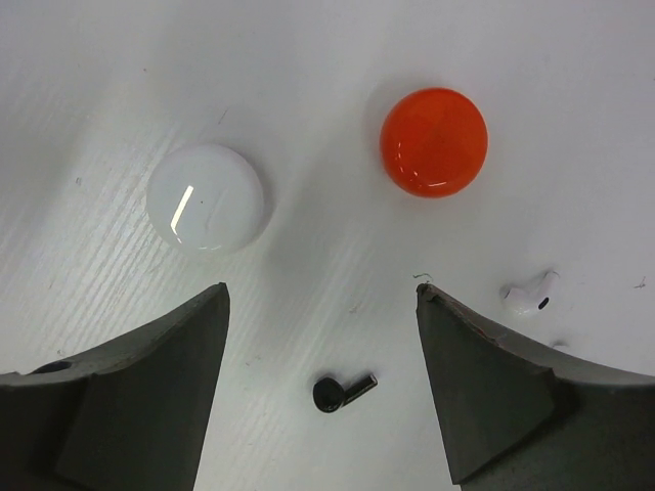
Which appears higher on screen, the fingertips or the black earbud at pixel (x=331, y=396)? The fingertips
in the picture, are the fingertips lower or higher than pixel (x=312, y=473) Higher
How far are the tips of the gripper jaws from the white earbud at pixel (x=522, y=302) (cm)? 11.2 centimetres
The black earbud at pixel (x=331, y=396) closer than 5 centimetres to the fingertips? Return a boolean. False
